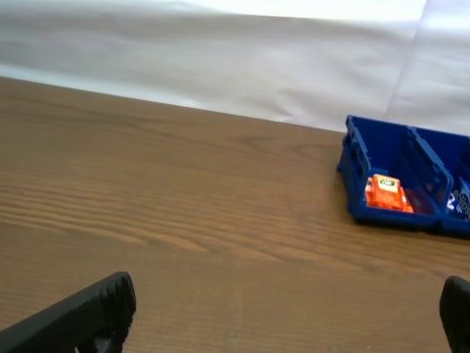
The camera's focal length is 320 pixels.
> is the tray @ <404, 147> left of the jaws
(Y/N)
N
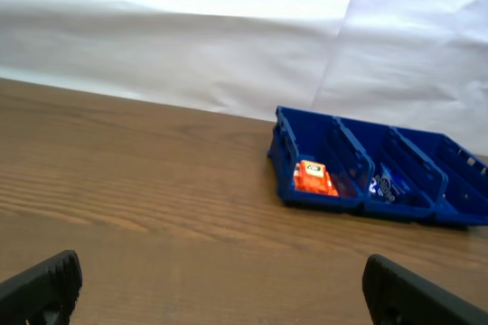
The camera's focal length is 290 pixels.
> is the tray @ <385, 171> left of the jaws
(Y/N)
N
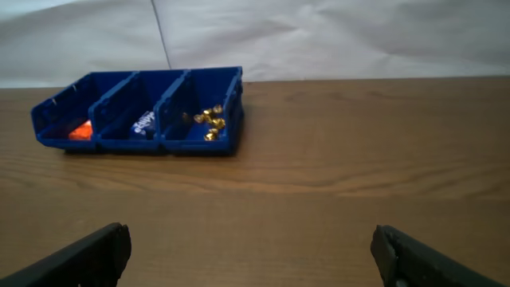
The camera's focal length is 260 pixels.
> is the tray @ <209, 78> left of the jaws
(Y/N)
Y
